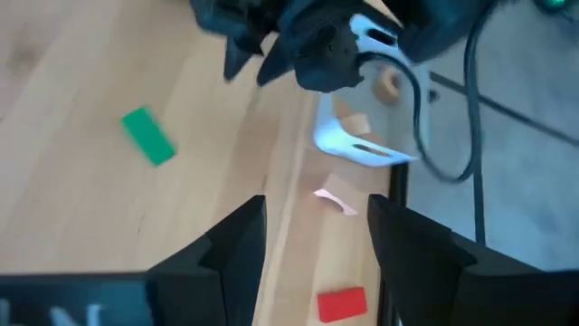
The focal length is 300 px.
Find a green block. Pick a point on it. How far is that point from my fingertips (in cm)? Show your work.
Where the fingertips would meet: at (316, 212), depth ≈ 10.9 cm
Green block: at (139, 121), depth ≈ 33.0 cm
Forward = object depth - fingertip depth = 33.0 - 10.9 = 22.1 cm
Right of the fingertips ≈ -17.7 cm
Down from the fingertips ≈ -6.4 cm
Straight-line distance = √(forward² + right² + down²) = √(22.1² + (-17.7)² + (-6.4)²) = 29.0 cm
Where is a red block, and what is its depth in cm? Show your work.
Pixel: (342, 304)
Edge pixels: (318, 309), (366, 300)
Apparent size = √((366 - 318)² + (309 - 300)²) = 49 px
Actual size ≈ 6.3 cm
Distance = focal length × actual size / apparent size = 300 × 6.3 / 49 = 38.6 cm
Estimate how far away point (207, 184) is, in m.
0.359
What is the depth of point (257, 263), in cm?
9.1
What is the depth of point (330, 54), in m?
0.226
